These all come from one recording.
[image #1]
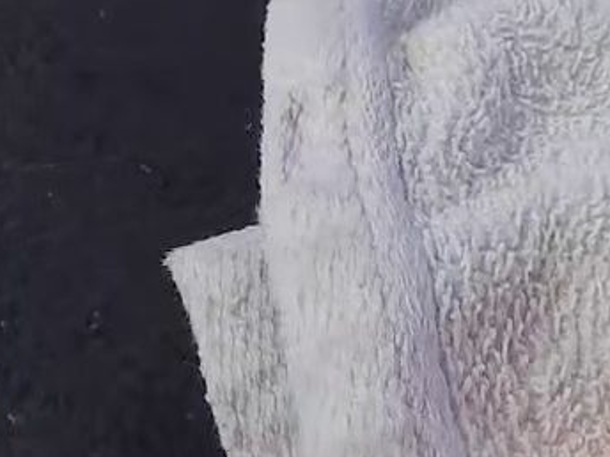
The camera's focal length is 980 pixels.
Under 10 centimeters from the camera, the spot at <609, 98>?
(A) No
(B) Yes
A
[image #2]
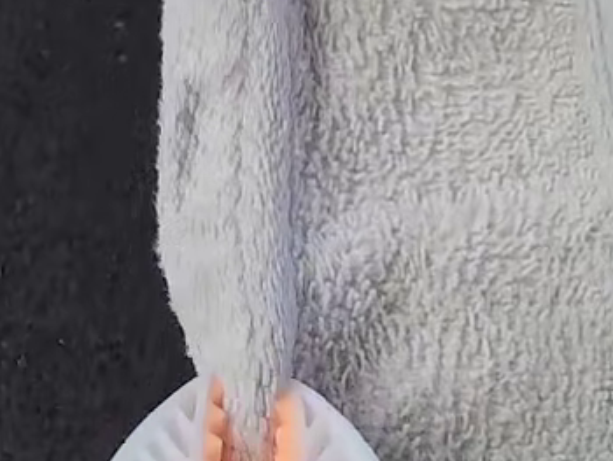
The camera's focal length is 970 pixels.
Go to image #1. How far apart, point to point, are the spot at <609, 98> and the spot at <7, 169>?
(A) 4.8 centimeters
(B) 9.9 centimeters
B
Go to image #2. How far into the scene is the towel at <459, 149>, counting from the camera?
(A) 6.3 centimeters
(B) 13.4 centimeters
B
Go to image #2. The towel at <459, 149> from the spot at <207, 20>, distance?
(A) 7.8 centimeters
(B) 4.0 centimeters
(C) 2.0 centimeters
B
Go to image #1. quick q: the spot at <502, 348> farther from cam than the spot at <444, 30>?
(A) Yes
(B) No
B
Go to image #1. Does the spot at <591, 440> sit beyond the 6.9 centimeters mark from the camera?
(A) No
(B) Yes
B
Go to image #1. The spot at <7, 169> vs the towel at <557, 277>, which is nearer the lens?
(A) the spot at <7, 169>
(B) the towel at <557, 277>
B
